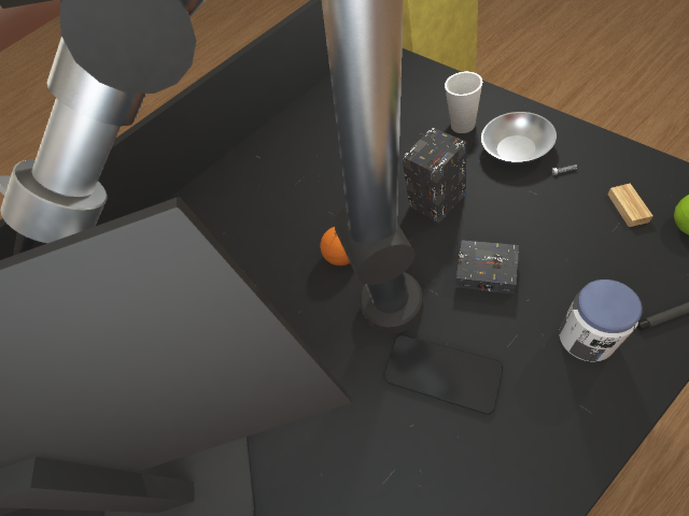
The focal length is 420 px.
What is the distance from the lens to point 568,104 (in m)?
1.84

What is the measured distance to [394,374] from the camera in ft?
2.01

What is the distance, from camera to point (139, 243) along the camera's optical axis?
0.640ft

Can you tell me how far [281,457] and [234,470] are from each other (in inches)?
2.66

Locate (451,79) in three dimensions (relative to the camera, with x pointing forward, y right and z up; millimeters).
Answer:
(789, 199, 333)

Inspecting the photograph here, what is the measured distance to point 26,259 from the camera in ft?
0.62

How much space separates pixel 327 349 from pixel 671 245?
1.762 feet

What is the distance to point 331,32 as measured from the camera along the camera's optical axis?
299 mm

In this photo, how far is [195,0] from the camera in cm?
26.5

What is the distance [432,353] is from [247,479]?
12.26 inches

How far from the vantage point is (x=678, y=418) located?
1.16 m

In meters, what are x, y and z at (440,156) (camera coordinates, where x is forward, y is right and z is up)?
(0.652, 0.148, 0.156)

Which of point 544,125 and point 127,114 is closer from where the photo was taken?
point 127,114

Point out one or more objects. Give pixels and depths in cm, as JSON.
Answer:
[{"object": "box", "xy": [435, 173], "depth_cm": 63.7}, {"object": "cup", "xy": [463, 103], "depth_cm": 77.1}, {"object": "jar", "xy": [600, 319], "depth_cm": 48.8}]

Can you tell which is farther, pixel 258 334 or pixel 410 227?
pixel 410 227

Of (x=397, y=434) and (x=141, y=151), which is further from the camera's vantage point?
(x=141, y=151)

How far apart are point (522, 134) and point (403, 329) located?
1.467 feet

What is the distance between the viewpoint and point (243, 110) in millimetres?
937
